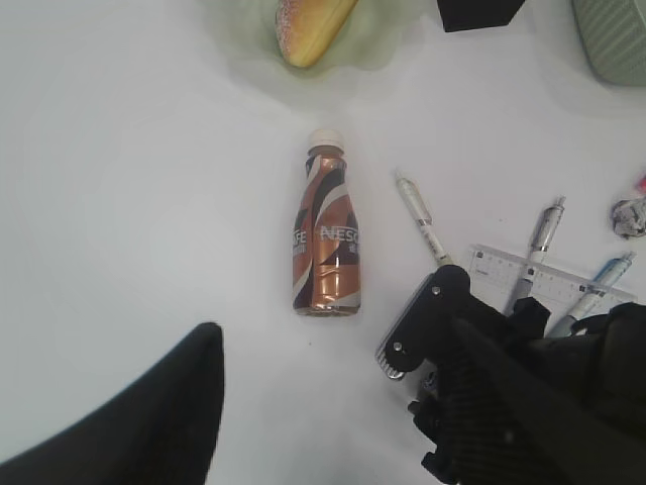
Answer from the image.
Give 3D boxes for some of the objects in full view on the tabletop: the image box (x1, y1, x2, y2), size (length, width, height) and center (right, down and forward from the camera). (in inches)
1. brown coffee bottle: [293, 129, 360, 316], [6.3, 2.1, 2.3], [0.0, -0.7, 17.1] in

